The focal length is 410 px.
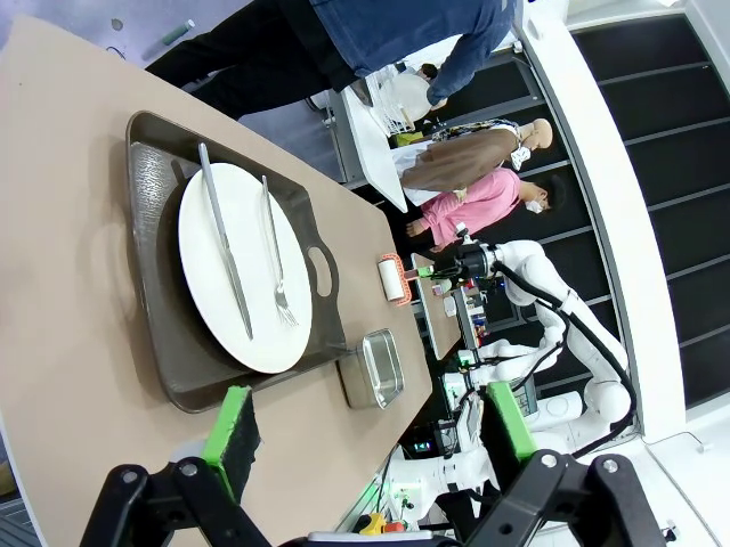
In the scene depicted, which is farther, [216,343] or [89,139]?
[216,343]

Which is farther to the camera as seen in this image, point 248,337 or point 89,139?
point 248,337

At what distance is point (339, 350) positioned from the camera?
2.124 feet

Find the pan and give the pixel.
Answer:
(379, 367)

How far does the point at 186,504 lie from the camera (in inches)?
3.32

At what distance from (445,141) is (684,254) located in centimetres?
349.6

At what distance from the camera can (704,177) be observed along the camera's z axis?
11.503 ft

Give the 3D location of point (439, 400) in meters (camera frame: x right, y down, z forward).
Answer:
(0.406, 0.648, 2.137)

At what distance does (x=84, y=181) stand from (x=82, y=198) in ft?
0.056

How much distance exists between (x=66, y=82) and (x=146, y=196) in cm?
14.2

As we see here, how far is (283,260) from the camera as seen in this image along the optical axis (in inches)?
21.90

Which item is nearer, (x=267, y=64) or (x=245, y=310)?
(x=245, y=310)

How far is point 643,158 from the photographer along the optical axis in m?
3.823

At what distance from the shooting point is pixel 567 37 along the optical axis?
13.515 ft

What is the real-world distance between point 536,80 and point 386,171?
400.3 cm

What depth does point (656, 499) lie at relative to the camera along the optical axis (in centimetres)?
256.3

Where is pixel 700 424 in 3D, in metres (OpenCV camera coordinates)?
(3.741, 1.609, 3.301)

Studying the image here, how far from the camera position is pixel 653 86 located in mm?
3721
